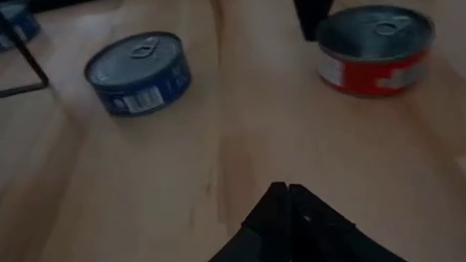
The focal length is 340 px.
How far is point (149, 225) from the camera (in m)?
0.20
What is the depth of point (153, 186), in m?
0.22
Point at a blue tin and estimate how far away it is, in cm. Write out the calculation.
Position in the image: (137, 72)
Opposite edges: (95, 89), (184, 59)
Apparent size = sqrt((184 - 95)**2 + (89 - 59)**2) = 94 px
Real size ~ 7.5 cm
Distance = focal length * real size / apparent size = 340 * 7.5 / 94 = 27.1 cm
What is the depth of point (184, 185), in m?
0.22
